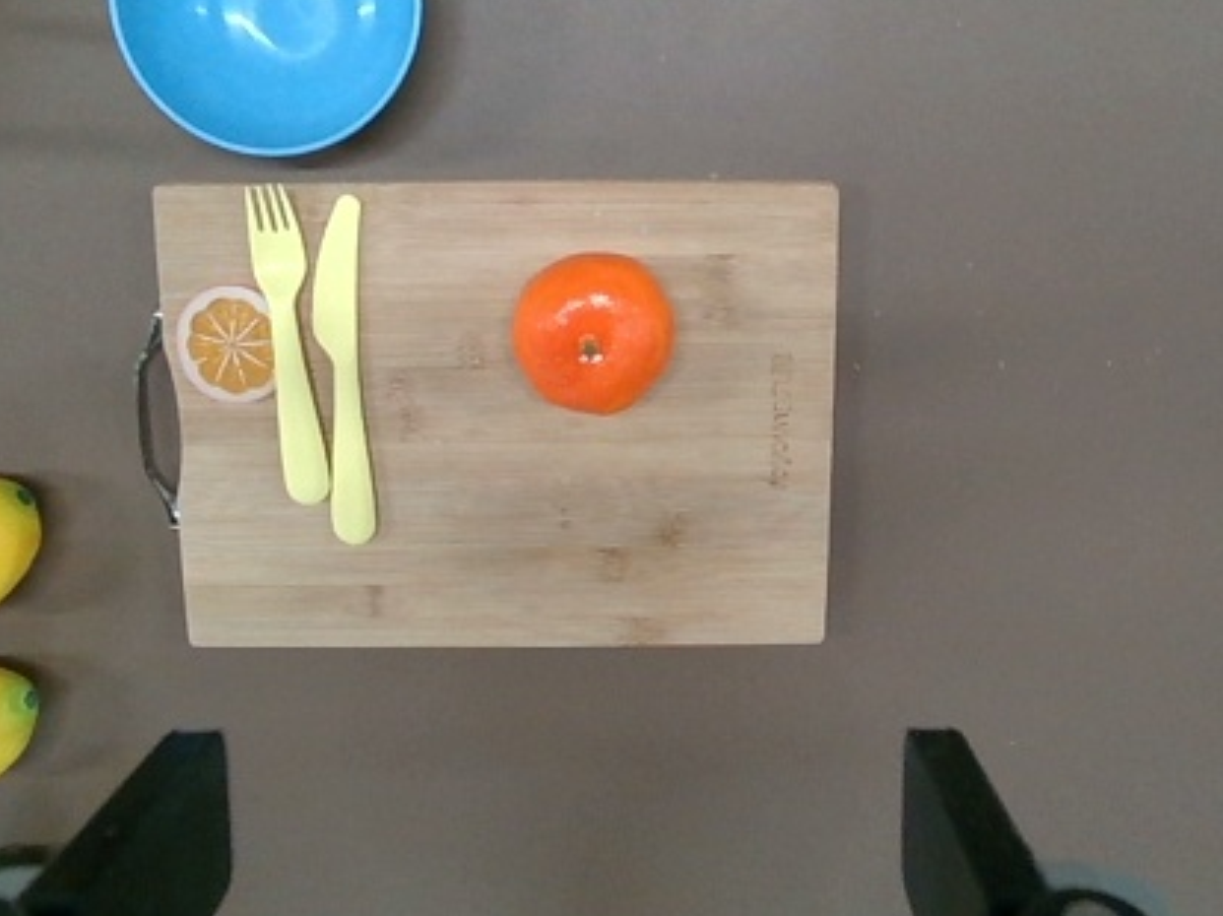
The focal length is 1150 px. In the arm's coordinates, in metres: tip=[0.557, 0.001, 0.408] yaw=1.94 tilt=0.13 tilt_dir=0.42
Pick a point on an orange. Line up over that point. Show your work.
Orange: pixel (595, 311)
Spot straight below the gripper: (612, 298)
Gap right in the picture ≈ -0.008 m
Gap up in the picture ≈ -0.006 m
Picture right, in the arm's axes = (cos(yaw), sin(yaw)) = (cos(1.94), sin(1.94)) = (-0.361, 0.933)
Picture up, in the arm's axes = (-sin(yaw), cos(yaw)) = (-0.933, -0.361)
Move = gap right × picture right + gap up × picture up = -0.008 × (-0.361, 0.933) + (-0.006) × (-0.933, -0.361) = (0.008, -0.005) m
Goal = tip + move = (0.557, 0.001) + (0.008, -0.005) = (0.565, -0.004) m
Length of the move = √(0.008² + (-0.005)²) = 0.009 m
Lined up before the move (within 0.02 m)? 0.009 < 0.02, so yes
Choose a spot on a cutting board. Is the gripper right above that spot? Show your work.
Cutting board: pixel (654, 524)
Spot straight below the gripper: (612, 298)
Gap right in the picture ≈ 0.018 m
Gap up in the picture ≈ -0.126 m
Picture right, in the arm's axes = (cos(yaw), sin(yaw)) = (cos(1.94), sin(1.94)) = (-0.361, 0.933)
Picture up, in the arm's axes = (-sin(yaw), cos(yaw)) = (-0.933, -0.361)
Move = gap right × picture right + gap up × picture up = 0.018 × (-0.361, 0.933) + (-0.126) × (-0.933, -0.361) = (0.111, 0.062) m
Goal = tip + move = (0.557, 0.001) + (0.111, 0.062) = (0.668, 0.063) m
Length of the move = √(0.111² + 0.062²) = 0.127 m
Lined up (within 0.02 m)? 0.127 ≥ 0.02, so no
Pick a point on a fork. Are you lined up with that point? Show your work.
Fork: pixel (282, 264)
Spot straight below the gripper: (612, 298)
Gap right in the picture ≈ -0.158 m
Gap up in the picture ≈ 0.011 m
Picture right, in the arm's axes = (cos(yaw), sin(yaw)) = (cos(1.94), sin(1.94)) = (-0.361, 0.933)
Picture up, in the arm's axes = (-sin(yaw), cos(yaw)) = (-0.933, -0.361)
Move = gap right × picture right + gap up × picture up = -0.158 × (-0.361, 0.933) + 0.011 × (-0.933, -0.361) = (0.047, -0.151) m
Goal = tip + move = (0.557, 0.001) + (0.047, -0.151) = (0.604, -0.150) m
Length of the move = √(0.047² + (-0.151)²) = 0.158 m
Lined up (within 0.02 m)? 0.158 ≥ 0.02, so no
